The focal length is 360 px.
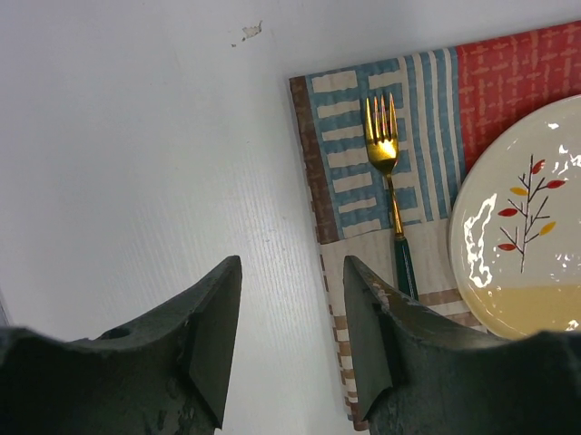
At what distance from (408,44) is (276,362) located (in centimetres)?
28.0

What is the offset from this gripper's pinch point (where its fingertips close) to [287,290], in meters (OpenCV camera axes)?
(-0.005, 0.043, 0.150)

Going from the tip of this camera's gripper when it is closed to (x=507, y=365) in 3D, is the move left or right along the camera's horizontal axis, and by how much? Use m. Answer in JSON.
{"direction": "right", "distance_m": 0.026}

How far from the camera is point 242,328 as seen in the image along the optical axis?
0.307 m

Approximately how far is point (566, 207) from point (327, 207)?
18.4 centimetres

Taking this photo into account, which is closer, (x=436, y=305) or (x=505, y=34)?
(x=505, y=34)

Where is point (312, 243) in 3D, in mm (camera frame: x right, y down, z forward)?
(14, 22, 291)

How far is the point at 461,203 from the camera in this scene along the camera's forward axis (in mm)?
268

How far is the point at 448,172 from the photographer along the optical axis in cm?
27.5

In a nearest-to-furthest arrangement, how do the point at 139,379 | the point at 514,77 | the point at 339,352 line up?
the point at 139,379, the point at 514,77, the point at 339,352

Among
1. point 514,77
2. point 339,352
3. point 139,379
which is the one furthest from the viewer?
point 339,352

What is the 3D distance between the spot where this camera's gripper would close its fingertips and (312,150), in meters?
0.138

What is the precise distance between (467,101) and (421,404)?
25.4 centimetres

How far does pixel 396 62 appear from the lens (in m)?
0.253

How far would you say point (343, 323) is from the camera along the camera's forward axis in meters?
0.289

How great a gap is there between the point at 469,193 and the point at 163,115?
9.56 inches

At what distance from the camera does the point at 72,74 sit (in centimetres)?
27.1

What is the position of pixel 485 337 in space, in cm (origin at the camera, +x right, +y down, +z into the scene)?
(3.7, 2.4, 6.9)

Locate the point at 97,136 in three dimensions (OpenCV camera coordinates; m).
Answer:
(-0.158, -0.064, 0.279)

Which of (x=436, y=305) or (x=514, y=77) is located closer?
(x=514, y=77)

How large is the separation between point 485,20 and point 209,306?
28.2cm

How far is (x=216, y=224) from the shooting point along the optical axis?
0.953 ft

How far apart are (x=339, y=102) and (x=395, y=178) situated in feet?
0.239

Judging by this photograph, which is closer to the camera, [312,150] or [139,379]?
[139,379]

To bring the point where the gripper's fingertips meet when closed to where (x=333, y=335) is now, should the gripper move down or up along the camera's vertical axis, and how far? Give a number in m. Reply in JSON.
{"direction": "down", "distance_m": 0.083}

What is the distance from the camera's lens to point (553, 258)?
277mm

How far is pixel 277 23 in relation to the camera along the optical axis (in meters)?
0.260
